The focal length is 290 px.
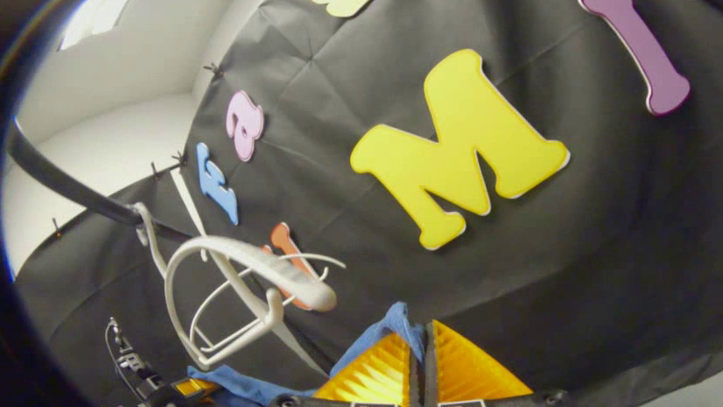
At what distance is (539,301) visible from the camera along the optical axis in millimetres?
415

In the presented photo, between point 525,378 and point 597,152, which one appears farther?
point 525,378

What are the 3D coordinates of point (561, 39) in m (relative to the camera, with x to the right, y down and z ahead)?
(0.291, -0.305, 0.283)

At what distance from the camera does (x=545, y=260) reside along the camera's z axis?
0.39m

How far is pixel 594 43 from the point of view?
246 millimetres

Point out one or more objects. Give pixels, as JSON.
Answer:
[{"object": "black rod", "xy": [66, 184]}, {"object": "hangers", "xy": [241, 285]}]

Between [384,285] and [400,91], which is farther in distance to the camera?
[384,285]

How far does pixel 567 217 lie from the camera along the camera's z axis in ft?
1.17

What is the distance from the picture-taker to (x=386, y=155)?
52.8 cm

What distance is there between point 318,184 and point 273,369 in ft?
2.51

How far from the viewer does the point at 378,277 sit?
2.014ft

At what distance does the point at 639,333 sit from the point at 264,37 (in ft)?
4.31

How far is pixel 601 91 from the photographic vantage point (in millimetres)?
269

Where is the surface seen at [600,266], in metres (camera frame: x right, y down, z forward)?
(0.400, 0.122, 0.336)

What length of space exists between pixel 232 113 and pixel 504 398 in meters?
1.01

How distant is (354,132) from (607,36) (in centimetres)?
52.8

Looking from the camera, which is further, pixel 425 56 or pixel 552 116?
pixel 425 56

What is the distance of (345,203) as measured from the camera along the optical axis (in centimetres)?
62.3
